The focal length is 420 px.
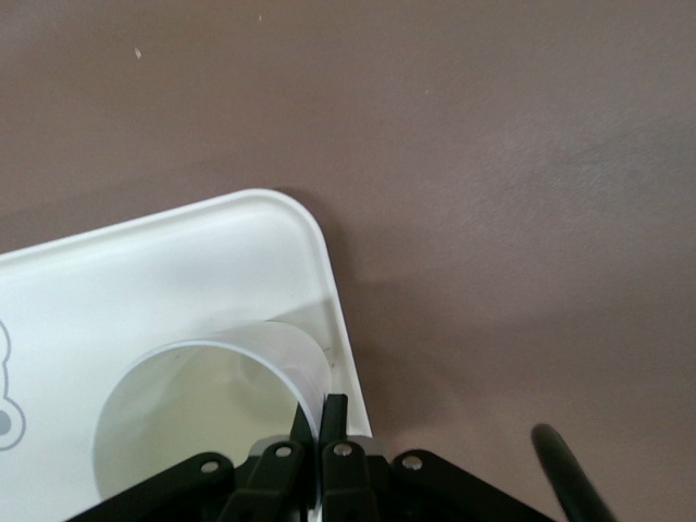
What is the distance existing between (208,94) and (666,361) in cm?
26.0

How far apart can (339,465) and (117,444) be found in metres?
0.08

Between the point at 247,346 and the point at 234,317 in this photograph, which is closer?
the point at 247,346

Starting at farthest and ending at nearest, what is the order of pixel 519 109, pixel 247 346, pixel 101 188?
pixel 101 188, pixel 519 109, pixel 247 346

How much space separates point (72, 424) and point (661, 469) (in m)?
0.31

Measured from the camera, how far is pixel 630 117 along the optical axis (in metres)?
0.19

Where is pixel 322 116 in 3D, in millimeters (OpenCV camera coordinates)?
(-14, -72, 206)

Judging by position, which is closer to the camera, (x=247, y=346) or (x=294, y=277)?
(x=247, y=346)

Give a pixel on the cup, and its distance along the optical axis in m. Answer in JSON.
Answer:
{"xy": [208, 419], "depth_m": 0.184}

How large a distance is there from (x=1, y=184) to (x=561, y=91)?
29.0 cm

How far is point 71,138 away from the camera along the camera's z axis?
0.22 metres

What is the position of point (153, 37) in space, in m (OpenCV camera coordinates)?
(-0.099, -0.114, 0.210)

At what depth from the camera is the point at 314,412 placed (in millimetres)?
141

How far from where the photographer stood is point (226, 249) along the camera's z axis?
211 millimetres

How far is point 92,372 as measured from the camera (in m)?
0.23

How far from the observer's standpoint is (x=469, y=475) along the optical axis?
104mm

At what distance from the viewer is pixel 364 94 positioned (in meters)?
0.20

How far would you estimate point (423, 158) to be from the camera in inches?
8.02
